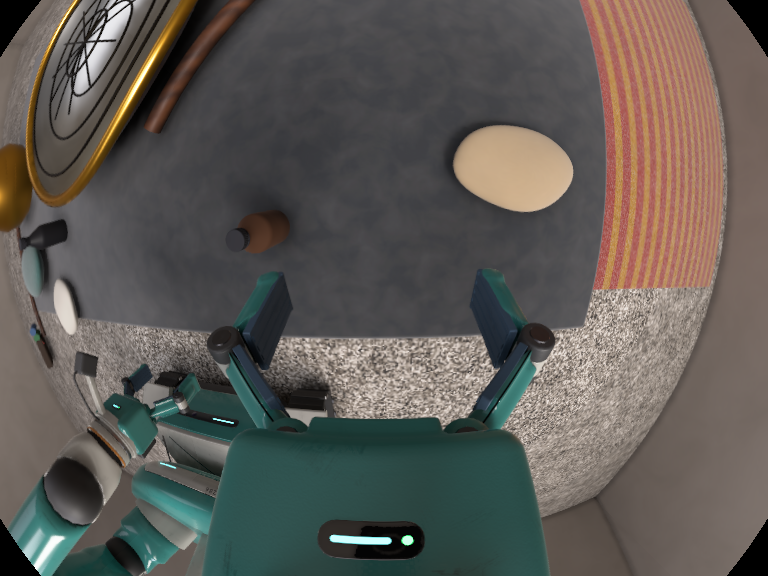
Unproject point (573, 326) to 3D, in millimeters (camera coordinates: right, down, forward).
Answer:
(401, 81, 470)

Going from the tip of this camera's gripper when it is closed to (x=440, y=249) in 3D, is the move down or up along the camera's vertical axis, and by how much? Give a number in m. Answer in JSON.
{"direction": "up", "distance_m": 0.061}

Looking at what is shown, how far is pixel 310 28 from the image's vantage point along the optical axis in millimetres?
287

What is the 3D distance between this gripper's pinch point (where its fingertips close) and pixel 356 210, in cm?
29.1

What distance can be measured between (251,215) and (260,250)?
49 millimetres

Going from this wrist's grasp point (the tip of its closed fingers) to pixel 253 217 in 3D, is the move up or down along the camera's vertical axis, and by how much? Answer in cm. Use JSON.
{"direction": "up", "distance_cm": 9.3}

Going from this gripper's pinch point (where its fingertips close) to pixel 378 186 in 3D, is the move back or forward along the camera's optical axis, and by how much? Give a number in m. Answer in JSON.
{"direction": "forward", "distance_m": 0.250}

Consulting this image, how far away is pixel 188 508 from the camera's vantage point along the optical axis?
261 mm

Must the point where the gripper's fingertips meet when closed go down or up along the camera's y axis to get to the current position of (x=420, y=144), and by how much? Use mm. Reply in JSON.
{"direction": "up", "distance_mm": 216}

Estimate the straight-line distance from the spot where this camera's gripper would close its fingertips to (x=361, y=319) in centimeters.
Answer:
33.1

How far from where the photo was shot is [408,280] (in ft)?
1.43

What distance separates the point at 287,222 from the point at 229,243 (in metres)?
0.12

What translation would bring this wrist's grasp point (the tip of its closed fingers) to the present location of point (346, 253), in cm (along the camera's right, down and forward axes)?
(-5.7, -5.5, 28.5)

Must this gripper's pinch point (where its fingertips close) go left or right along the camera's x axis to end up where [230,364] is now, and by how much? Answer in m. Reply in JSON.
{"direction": "left", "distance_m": 0.057}

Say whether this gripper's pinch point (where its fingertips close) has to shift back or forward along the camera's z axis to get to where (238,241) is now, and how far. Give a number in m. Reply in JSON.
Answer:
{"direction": "forward", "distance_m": 0.148}

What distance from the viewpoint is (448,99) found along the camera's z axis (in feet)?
1.10

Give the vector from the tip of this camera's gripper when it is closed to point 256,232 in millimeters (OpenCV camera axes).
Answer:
(-160, -71, 175)

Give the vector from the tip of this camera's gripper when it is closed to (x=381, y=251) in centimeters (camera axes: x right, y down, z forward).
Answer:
(-0.2, -5.7, 28.4)

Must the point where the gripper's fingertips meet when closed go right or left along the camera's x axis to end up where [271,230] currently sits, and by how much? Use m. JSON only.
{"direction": "left", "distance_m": 0.148}

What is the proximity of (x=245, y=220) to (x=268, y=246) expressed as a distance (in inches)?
1.91
